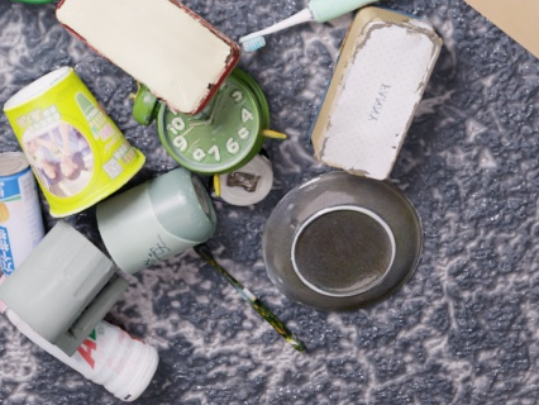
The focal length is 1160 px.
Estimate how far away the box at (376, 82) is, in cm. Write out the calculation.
Opposite edges: (403, 14), (343, 170)
Actual span ≈ 17.0 cm
Span in the image = √((403 − 343)² + (170 − 14)²) = 167 px
Depth = focal length × actual span ÷ span in the image = 1160 × 17.0 ÷ 167 = 118.1 cm
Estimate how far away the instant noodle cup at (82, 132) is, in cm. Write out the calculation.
Opposite edges: (31, 82), (105, 198)
Actual span ≈ 13.8 cm
Span in the image = √((105 − 31)² + (198 − 82)²) = 138 px
Depth = focal length × actual span ÷ span in the image = 1160 × 13.8 ÷ 138 = 116.0 cm
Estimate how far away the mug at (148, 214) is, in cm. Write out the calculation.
Opposite edges: (103, 244), (210, 197)
Actual span ≈ 12.4 cm
Span in the image = √((210 − 103)² + (244 − 197)²) = 117 px
Depth = focal length × actual span ÷ span in the image = 1160 × 12.4 ÷ 117 = 122.9 cm
